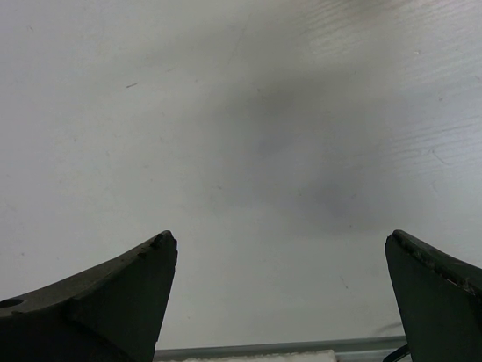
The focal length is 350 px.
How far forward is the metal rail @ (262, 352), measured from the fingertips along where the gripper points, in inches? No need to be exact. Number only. 1
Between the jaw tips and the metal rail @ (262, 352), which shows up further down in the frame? the metal rail @ (262, 352)
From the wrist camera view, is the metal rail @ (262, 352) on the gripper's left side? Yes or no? yes
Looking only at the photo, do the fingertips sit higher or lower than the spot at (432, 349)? higher
